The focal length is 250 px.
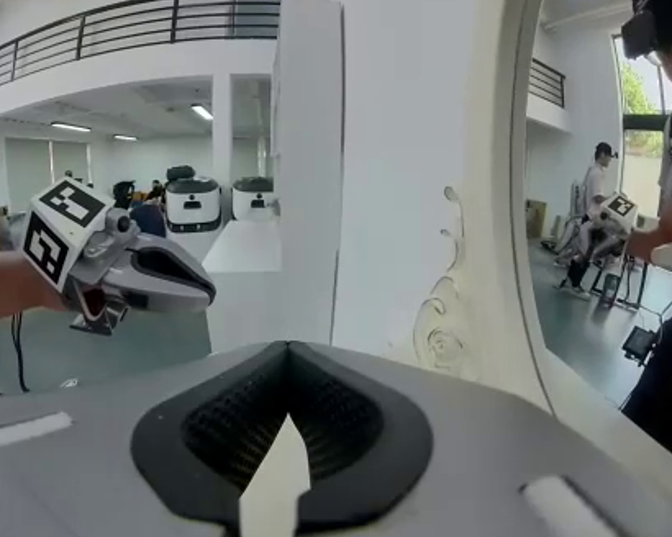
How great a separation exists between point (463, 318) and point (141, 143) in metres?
8.219

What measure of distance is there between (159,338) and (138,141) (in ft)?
22.229

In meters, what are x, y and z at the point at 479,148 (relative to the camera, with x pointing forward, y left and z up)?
(0.274, -0.186, 0.141)

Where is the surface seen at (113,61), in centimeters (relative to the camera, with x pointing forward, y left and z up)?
(167.3, 284.0, 258.1)

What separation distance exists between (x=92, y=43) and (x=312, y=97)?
393.1cm

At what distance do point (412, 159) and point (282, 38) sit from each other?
793 millimetres

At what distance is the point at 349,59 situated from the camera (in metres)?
0.723

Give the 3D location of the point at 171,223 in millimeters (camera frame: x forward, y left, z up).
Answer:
(2070, 1606, 388)

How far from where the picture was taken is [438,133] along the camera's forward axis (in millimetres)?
367

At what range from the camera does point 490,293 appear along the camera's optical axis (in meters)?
0.297

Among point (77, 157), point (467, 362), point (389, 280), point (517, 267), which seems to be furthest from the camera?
point (77, 157)

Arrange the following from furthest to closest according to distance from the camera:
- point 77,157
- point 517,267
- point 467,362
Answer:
point 77,157 > point 467,362 > point 517,267

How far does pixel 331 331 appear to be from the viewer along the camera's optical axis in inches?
50.63

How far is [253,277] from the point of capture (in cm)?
108.0

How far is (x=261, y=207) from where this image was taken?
2228mm

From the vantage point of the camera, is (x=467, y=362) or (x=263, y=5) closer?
(x=467, y=362)

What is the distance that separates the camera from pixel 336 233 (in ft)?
3.524

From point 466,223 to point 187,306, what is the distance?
347 mm

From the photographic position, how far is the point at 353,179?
854 millimetres

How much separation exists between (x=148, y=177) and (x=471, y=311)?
8.122 m

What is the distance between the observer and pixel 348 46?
28.25 inches

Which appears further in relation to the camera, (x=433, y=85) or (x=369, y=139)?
(x=369, y=139)

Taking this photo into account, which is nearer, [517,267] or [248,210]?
[517,267]
